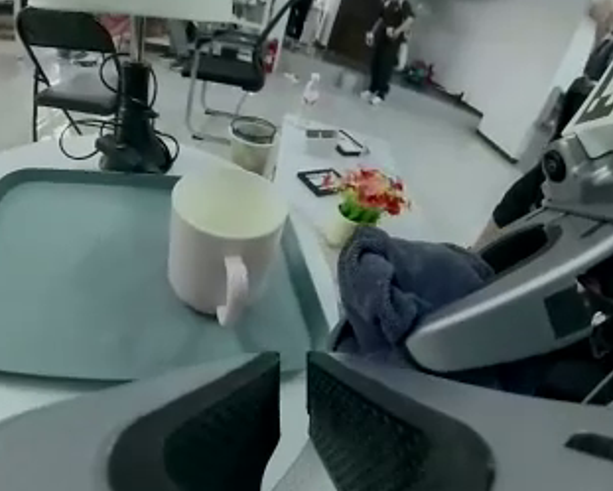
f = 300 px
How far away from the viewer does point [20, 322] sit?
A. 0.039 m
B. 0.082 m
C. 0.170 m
C
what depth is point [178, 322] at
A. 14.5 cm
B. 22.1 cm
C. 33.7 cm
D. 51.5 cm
B
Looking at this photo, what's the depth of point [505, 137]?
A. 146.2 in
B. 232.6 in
A
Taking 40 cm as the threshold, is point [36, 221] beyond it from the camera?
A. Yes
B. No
B
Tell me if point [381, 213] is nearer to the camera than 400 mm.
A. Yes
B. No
B
